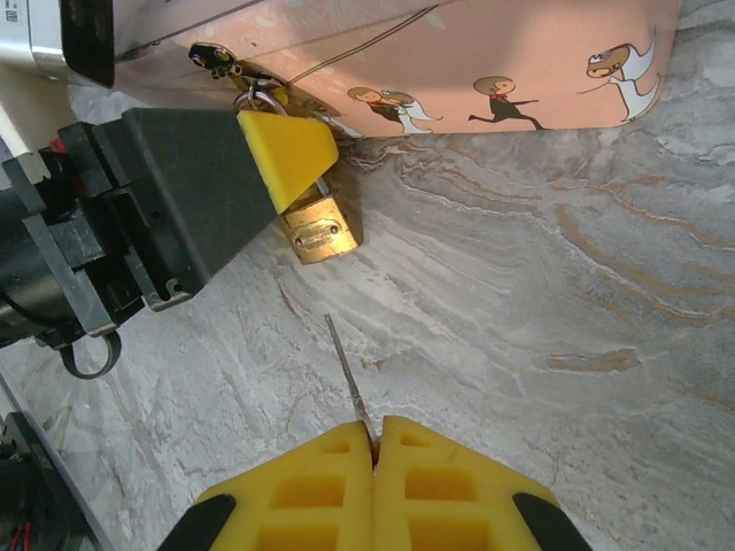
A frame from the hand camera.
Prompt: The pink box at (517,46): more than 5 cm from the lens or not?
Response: Yes

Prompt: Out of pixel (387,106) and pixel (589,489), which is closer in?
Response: Pixel (589,489)

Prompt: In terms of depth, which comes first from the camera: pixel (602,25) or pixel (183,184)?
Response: Pixel (602,25)

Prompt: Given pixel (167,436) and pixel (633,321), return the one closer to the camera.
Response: Pixel (633,321)

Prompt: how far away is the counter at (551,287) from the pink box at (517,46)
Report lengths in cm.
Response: 7.1 cm

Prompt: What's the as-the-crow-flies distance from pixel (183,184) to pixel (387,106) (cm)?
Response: 8.0 cm

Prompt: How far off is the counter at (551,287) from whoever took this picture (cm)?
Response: 14.1 cm

